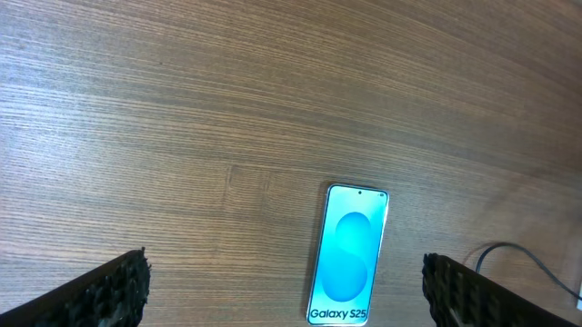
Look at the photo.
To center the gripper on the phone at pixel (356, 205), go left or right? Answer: Right
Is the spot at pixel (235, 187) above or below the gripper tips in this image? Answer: Above
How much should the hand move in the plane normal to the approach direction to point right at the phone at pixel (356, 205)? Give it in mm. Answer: Right by 67 mm and down by 100 mm
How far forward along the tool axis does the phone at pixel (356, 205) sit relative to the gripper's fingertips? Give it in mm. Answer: 183 mm
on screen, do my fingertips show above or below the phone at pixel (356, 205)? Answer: Below
